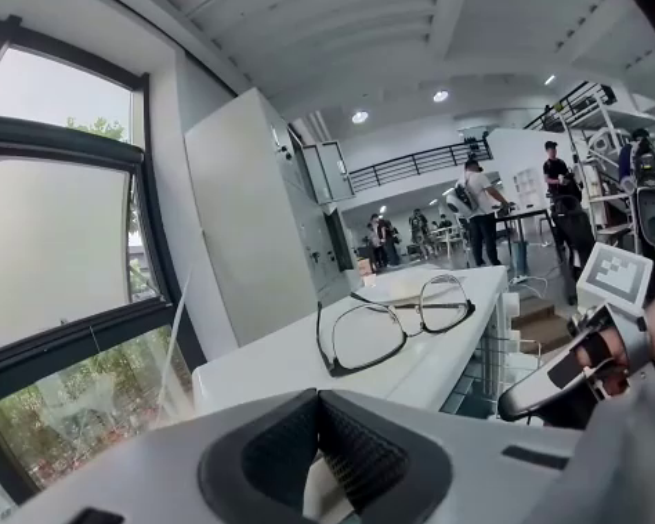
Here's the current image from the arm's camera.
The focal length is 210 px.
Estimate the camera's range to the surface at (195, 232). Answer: 32.2 inches from the camera.
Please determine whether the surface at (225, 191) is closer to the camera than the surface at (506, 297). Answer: no
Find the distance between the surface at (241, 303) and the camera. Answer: About 31.5 inches from the camera.
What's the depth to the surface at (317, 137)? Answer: 231.6 inches, roughly.
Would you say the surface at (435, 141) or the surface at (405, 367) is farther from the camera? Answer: Probably the surface at (435, 141).
